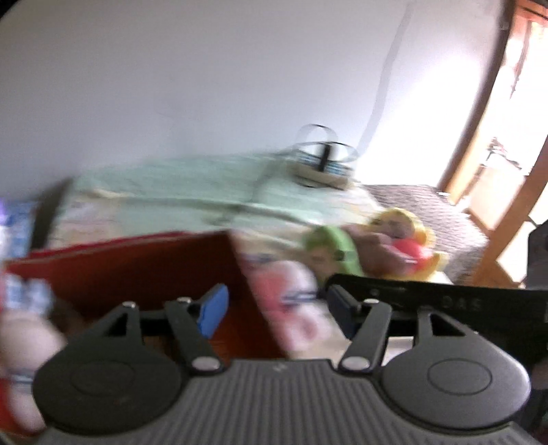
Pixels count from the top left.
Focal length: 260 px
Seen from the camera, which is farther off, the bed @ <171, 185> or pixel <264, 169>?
pixel <264, 169>
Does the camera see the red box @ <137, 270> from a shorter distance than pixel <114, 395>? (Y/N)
N
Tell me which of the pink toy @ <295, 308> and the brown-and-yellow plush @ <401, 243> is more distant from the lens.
brown-and-yellow plush
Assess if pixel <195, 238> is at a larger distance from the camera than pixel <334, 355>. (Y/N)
N
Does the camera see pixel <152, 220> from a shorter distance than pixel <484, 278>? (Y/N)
Y
